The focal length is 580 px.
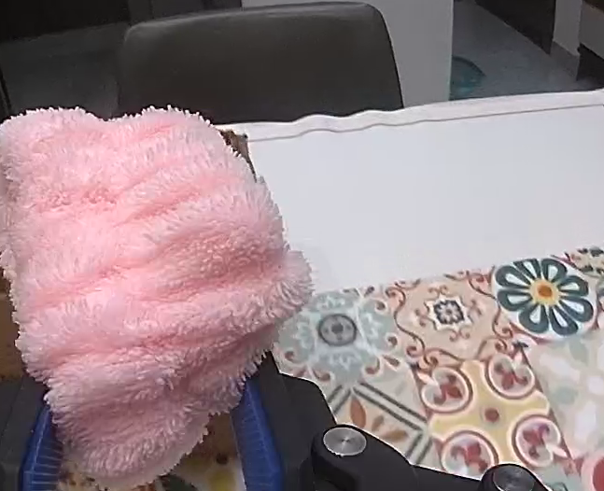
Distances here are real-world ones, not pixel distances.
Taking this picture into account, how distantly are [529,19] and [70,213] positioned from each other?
3402 millimetres

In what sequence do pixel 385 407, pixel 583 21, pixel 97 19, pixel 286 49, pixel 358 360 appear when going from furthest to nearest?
pixel 97 19 > pixel 583 21 > pixel 286 49 > pixel 358 360 > pixel 385 407

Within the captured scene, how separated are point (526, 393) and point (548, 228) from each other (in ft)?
0.64

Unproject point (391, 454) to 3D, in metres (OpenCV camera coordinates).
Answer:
(0.015, 0.031, 0.084)

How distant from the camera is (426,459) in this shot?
346 mm

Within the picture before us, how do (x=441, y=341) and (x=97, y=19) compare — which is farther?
(x=97, y=19)

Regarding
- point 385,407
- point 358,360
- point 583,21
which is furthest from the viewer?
point 583,21

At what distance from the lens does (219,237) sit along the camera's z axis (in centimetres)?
9.6

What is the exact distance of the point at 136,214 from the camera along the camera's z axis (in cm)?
10.0

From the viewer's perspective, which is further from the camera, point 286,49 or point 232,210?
point 286,49

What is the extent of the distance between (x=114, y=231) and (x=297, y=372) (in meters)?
0.32

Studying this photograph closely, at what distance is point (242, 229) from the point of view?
97mm

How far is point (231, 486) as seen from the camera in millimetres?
331

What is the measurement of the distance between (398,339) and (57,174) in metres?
0.35

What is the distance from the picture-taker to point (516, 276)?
47.4 cm

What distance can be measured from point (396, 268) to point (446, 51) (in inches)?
49.79

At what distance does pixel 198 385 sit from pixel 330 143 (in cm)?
57.3

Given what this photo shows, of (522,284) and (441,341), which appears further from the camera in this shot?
(522,284)

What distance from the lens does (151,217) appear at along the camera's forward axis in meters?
0.10

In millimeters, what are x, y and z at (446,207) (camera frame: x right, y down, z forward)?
(143, -34, 550)

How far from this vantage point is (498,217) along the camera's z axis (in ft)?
1.76

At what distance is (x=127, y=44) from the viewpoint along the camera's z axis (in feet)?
2.25

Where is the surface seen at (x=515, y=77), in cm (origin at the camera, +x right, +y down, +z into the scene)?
(105.4, -75.0, 253.6)
